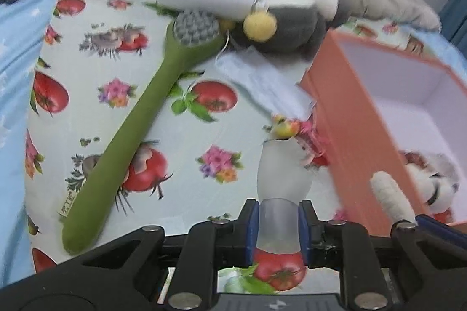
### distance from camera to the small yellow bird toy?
16.8 in

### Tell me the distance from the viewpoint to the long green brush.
13.3 in

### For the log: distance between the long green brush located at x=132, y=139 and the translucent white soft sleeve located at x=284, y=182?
9.7 in

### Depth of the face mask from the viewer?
20.4 in

